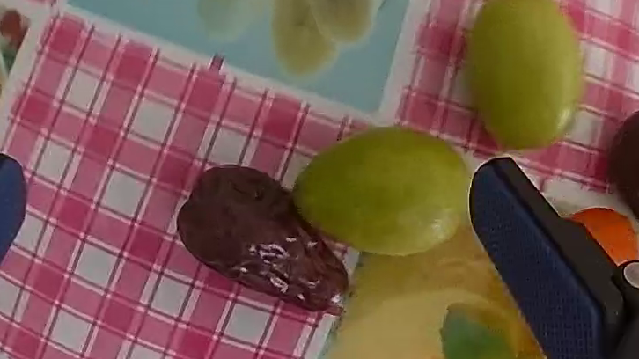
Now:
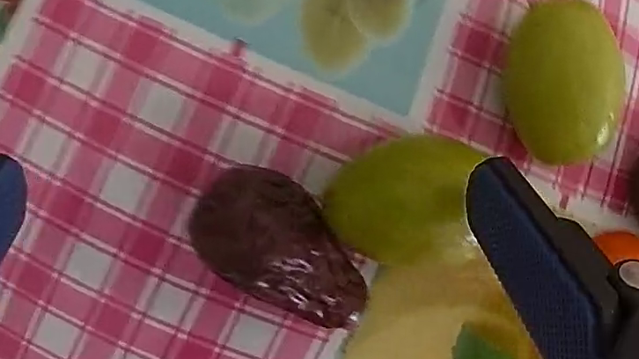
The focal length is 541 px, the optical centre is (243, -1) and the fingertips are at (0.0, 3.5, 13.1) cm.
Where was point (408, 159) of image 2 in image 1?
[380, 153]
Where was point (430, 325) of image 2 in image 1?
[416, 308]
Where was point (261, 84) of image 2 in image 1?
[240, 94]
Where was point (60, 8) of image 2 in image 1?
[58, 39]
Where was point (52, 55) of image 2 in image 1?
[54, 81]
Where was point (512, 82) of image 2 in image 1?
[478, 74]
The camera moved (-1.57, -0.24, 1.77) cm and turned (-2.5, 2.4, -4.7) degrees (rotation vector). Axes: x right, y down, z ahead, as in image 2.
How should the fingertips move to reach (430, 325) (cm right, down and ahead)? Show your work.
Match in image 1: (416, 308)
Lens distortion: too large to triangulate
Estimated depth ≈ 13.7 cm
Right of the camera ≈ 5.8 cm
Down from the camera ≈ 10.0 cm
Offset = (right, down, depth) − fingertips = (5.8, 10.0, 13.7) − (0.0, 3.5, 13.1) = (5.8, 6.5, 0.6) cm
Between the fingers? no
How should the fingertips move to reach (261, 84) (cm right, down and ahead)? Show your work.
Match in image 1: (240, 94)
Lens distortion: small
Without the rotation = (240, 94) rotated by (2.5, -2.4, 4.7) degrees = (211, 68)
Shift in x = 211 − 261 = -50 px
Pixels from centre = 211 − 243 = -32 px
Depth = (focal length × move right − pixels from centre × move ahead) ÷ shift = (541 × (-1.57) − (-32) × 1.77) ÷ (-50) = (-849.37 − (-56.64)) ÷ (-50) = -792.73 ÷ (-50) = 15.9 cm
Right of the camera = (x − centre x) × depth ÷ focal length = (261 − 243) × 15.9 ÷ 541 = 0.5 cm
Down from the camera = (y − centre y) × depth ÷ focal length = (84 − (-1)) × 15.9 ÷ 541 = 2.5 cm
Offset = (right, down, depth) − fingertips = (0.5, 2.5, 15.9) − (0.0, 3.5, 13.1) = (0.5, -1.0, 2.8) cm
Between the fingers? no
